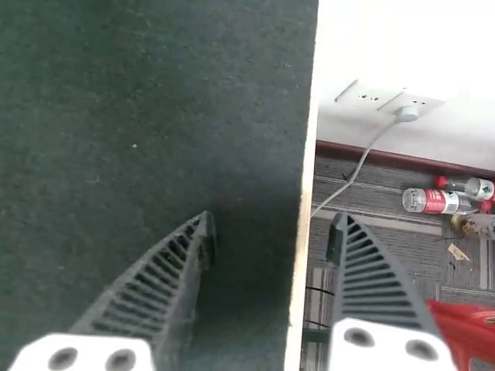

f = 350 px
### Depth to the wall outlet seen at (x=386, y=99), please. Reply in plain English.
That's 90.9 centimeters.

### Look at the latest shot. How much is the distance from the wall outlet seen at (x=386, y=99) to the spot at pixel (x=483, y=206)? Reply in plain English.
72.8 centimeters

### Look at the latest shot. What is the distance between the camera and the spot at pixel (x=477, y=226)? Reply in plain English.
The spot at pixel (x=477, y=226) sits about 128.0 centimeters away.

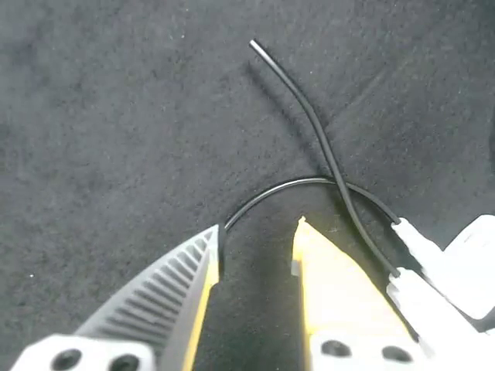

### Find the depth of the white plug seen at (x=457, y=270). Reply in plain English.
Maybe 16.3 centimeters.

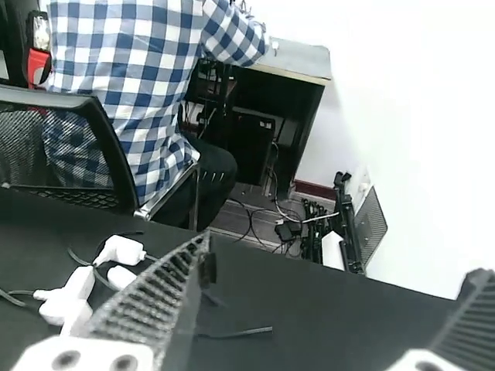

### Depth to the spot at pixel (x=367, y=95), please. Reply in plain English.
It's 144.8 centimeters away.

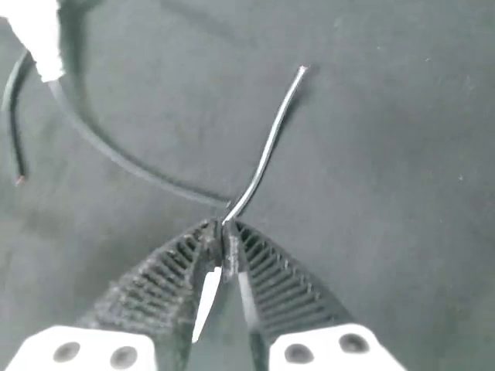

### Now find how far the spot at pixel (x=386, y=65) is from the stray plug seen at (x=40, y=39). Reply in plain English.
About 18.9 centimeters.

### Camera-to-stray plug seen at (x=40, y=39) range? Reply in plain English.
Around 18.4 centimeters.

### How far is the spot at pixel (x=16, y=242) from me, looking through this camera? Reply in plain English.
It's about 23.7 centimeters away.

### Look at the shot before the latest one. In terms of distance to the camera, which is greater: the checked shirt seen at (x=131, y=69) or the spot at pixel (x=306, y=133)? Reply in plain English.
The spot at pixel (x=306, y=133) is more distant.

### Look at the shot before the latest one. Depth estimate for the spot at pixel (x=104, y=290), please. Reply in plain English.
Approximately 45.6 centimeters.

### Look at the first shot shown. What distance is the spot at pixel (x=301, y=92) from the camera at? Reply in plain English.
Depth: 15.7 centimeters.

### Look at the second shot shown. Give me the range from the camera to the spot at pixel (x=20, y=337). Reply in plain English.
Maybe 15.4 centimeters.

